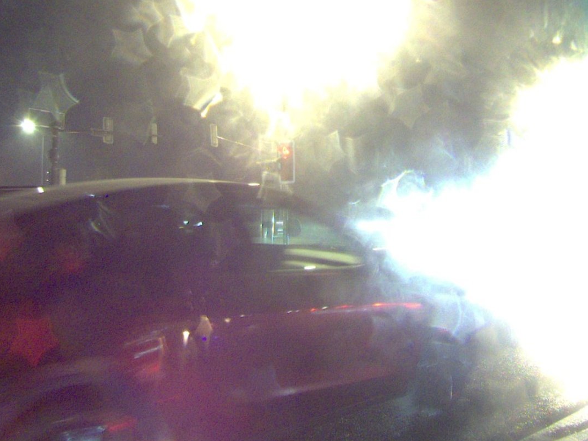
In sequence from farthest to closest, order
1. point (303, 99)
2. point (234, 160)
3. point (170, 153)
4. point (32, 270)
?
point (170, 153) > point (234, 160) > point (303, 99) > point (32, 270)

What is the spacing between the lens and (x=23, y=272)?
3449 mm

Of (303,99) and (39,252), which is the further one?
(303,99)

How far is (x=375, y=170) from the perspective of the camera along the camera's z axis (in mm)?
50138

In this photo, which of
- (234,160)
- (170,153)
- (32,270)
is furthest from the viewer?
(170,153)

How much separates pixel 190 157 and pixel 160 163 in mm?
3077

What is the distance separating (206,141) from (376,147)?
21429 millimetres

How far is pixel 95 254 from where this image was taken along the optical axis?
366cm

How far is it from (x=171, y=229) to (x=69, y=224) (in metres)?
0.53

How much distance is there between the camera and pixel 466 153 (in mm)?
45431

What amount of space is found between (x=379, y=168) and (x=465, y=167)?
24.2 feet

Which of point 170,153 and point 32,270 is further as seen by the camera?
point 170,153

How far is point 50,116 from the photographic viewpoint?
2509cm

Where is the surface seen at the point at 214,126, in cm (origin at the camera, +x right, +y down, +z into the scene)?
(-499, -562, 3299)

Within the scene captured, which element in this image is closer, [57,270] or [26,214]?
[26,214]

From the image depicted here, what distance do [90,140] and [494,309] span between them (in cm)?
5745

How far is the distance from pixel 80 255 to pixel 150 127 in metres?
28.5

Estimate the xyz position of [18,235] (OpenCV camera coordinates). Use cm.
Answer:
(-116, 6, 217)

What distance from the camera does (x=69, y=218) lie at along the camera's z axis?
229 centimetres

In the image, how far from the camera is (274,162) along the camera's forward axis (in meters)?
17.3

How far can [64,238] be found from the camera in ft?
7.22

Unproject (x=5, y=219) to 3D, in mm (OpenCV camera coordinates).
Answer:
(-1217, -2, 2169)

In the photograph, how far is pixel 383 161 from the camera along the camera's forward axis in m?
49.4
